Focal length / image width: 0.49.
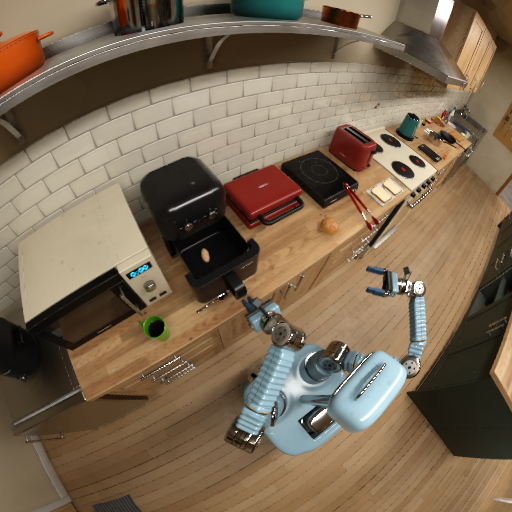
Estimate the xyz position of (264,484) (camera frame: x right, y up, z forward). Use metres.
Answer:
(0.057, -1.532, 1.177)

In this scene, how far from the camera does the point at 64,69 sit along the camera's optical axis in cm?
26.6

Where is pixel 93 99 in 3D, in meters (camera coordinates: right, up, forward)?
(-0.503, 0.484, 0.549)

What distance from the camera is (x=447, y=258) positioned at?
2.235 metres

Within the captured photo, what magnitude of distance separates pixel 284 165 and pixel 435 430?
7.694 ft

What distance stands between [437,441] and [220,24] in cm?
275.2

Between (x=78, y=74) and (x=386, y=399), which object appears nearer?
(x=386, y=399)

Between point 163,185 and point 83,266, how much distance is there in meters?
0.376

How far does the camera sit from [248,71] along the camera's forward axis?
79.8cm

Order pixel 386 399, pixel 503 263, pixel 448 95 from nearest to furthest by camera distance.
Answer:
pixel 386 399 → pixel 503 263 → pixel 448 95

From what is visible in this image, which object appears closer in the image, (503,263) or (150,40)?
(150,40)

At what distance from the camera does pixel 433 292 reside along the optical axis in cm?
200.6

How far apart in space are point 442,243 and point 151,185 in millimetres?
2971

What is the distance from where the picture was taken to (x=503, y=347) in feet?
2.721

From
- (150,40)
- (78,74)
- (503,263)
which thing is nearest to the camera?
(150,40)

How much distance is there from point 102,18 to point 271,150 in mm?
1035

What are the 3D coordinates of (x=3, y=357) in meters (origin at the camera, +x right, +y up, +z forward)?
(-0.984, -0.396, 0.553)

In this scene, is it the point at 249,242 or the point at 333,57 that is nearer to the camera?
the point at 249,242

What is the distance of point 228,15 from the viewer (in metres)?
0.492

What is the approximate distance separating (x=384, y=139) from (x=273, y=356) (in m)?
1.850

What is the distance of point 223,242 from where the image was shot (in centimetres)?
101.4

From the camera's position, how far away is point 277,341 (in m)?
0.605

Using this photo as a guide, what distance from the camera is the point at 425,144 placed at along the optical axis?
1.755 meters
